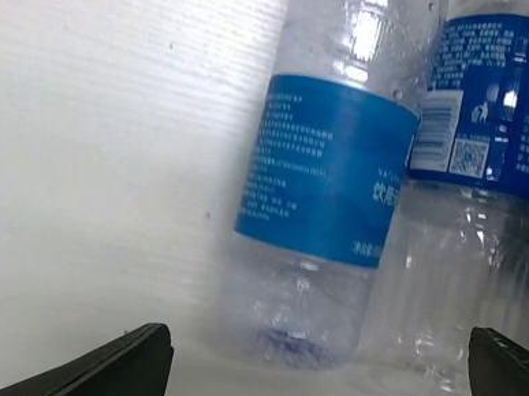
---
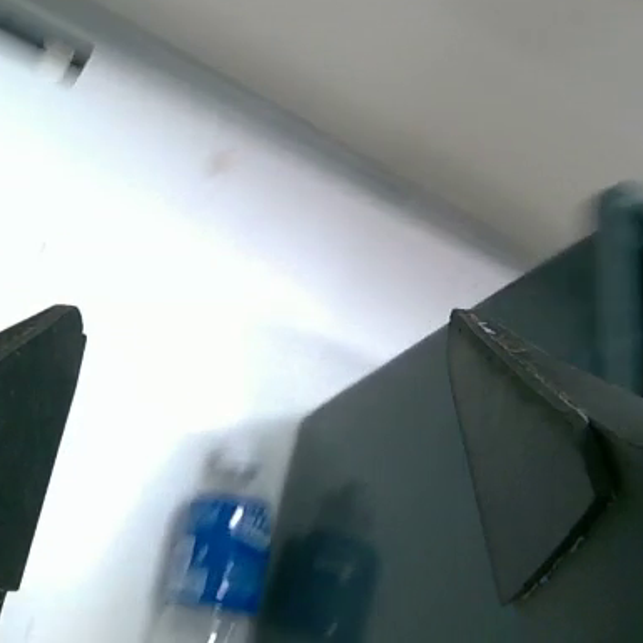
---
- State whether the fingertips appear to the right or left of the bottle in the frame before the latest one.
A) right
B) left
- B
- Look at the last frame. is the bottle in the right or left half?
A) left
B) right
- A
